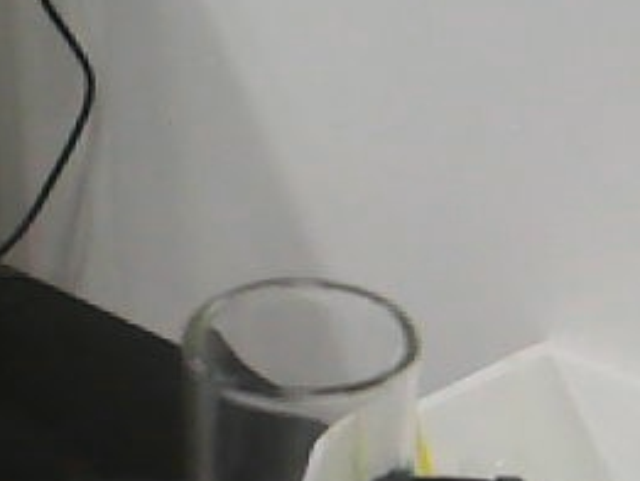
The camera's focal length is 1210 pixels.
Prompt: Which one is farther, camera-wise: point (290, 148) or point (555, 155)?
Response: Of point (290, 148) and point (555, 155), the more remote from the camera is point (290, 148).

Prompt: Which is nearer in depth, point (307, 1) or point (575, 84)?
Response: Of point (307, 1) and point (575, 84), nearest the camera position is point (575, 84).

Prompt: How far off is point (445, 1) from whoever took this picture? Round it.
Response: Relative to the camera, point (445, 1) sits at a depth of 74 cm.

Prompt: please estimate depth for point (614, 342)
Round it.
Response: From the viewpoint of this photo, point (614, 342) is 71 cm away.

